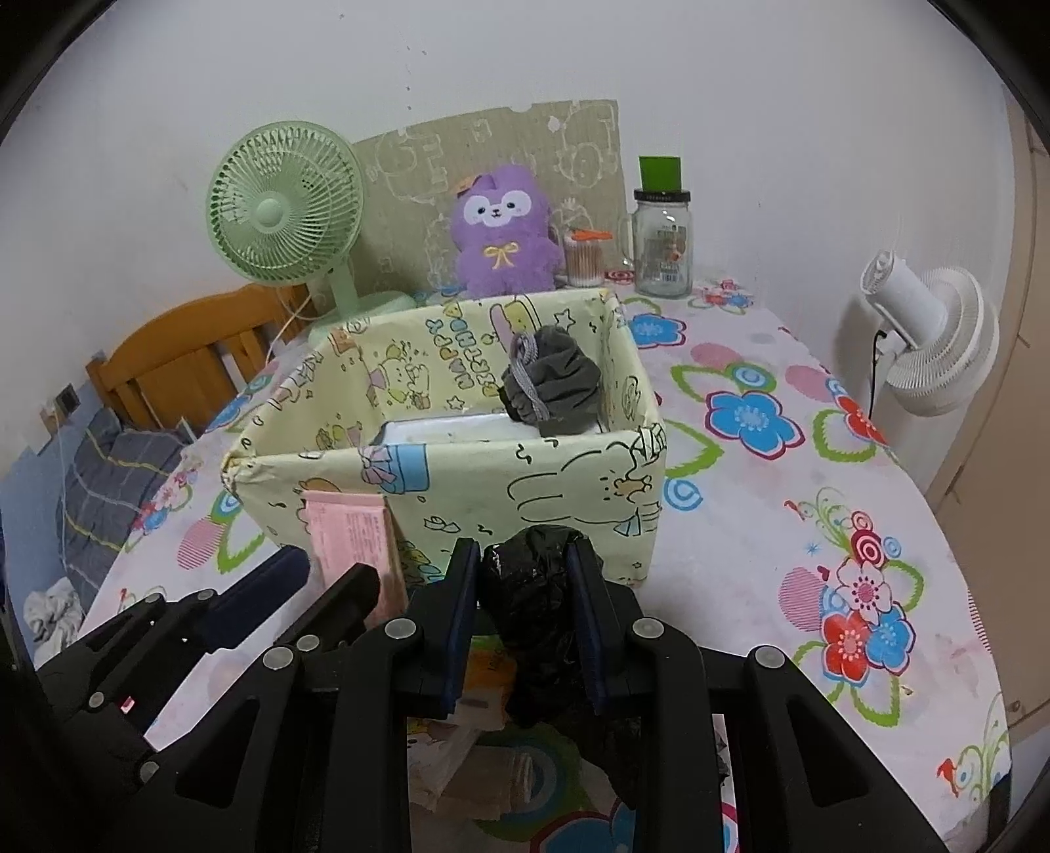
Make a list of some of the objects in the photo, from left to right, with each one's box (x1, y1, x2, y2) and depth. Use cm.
green fan: [207, 121, 415, 343]; 33.4 cm
pink packet: [302, 491, 407, 628]; 15.2 cm
patterned cardboard sheet: [350, 100, 626, 293]; 50.5 cm
purple plush toy: [451, 165, 563, 299]; 46.1 cm
cotton swab container: [563, 230, 612, 288]; 49.8 cm
glass mason jar: [624, 190, 693, 298]; 44.0 cm

